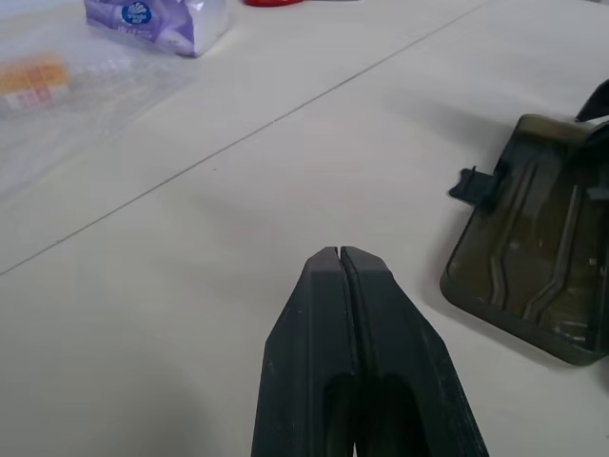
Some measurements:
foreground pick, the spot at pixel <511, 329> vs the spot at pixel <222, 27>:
The spot at pixel <511, 329>.
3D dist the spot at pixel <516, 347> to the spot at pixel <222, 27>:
41.0 cm.
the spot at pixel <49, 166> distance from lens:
25.6 cm.
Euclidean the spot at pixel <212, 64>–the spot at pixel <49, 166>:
18.4 cm.
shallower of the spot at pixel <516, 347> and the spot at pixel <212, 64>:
The spot at pixel <516, 347>.
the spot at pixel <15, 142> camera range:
26.7 cm.
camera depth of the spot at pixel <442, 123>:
29.8 cm.
